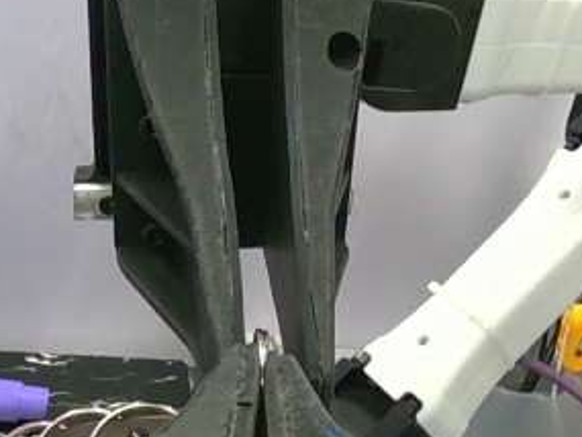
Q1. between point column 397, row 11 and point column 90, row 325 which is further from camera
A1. point column 90, row 325

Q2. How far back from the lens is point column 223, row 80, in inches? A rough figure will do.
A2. 8

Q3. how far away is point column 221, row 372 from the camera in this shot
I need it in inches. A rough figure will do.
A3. 5

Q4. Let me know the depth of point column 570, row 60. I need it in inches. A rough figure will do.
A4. 15

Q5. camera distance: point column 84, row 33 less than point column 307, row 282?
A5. no

